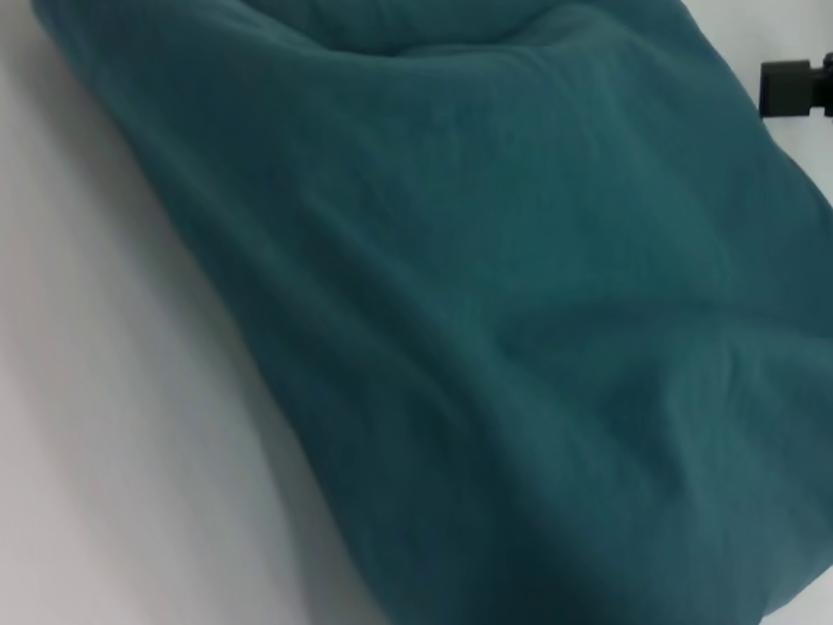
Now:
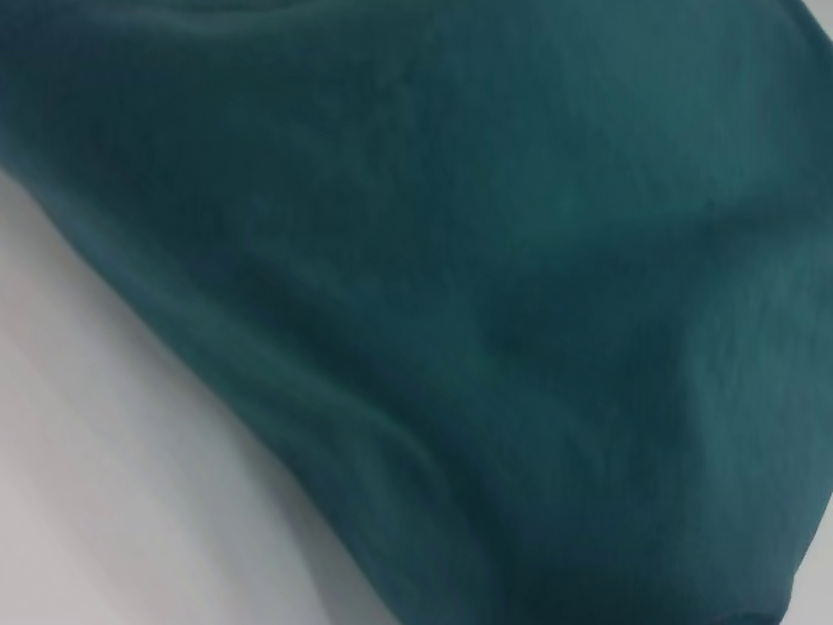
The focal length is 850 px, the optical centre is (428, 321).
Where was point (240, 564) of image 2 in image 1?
out of view
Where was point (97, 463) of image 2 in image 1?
[134, 581]
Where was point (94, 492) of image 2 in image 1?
[130, 610]
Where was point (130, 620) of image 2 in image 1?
out of view
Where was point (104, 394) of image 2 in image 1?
[146, 514]
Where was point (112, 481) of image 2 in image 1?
[147, 599]
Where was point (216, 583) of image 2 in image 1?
out of view
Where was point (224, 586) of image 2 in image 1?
out of view
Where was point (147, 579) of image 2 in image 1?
out of view
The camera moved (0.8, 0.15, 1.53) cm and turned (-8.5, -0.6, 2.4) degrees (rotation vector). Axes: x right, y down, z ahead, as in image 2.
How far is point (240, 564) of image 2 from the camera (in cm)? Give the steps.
Same point in image 1: out of view, so can't triangulate
Depth ~ 17.7 cm
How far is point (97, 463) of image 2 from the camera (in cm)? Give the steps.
Same point in image 1: (134, 581)
Lens distortion: small
Corrected for the turn = (134, 581) rotated by (8.5, 0.6, -2.4) degrees = (162, 459)
Disparity in x = 162 - 97 = 65 px
Pixels from centre = 162 - 428 = -266 px
Depth = (focal length * move right - pixels from centre * move ahead) / disparity = (850 * 0.8 - (-266) * 1.53) / 65 = (680 - (-406.98)) / 65 = 1086.98 / 65 = 16.7 cm
